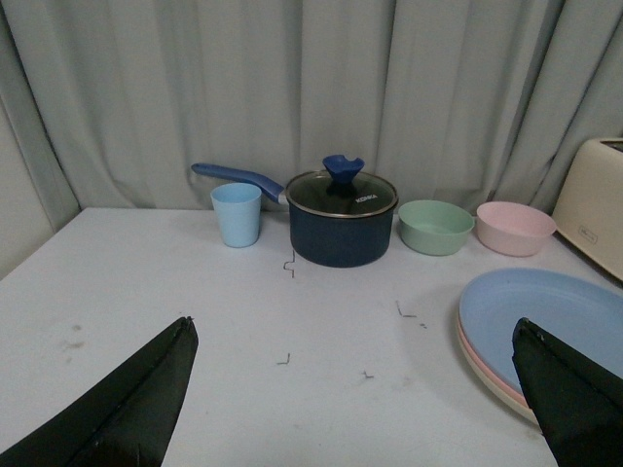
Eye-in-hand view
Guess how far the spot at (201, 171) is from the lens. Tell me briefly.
Depth: 63.9 centimetres.
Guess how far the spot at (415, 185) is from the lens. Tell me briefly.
Depth: 66.8 centimetres.
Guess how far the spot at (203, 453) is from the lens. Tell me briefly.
Depth: 33.2 centimetres.
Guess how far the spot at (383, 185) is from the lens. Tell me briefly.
Depth: 60.3 centimetres.
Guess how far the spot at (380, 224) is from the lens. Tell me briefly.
Depth: 55.1 centimetres.
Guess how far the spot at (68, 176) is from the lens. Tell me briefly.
Depth: 66.9 centimetres.
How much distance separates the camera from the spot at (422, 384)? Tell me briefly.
Close to 39.4 centimetres.
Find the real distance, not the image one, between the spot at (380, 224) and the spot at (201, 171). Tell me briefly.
Best guess: 30.4 centimetres.
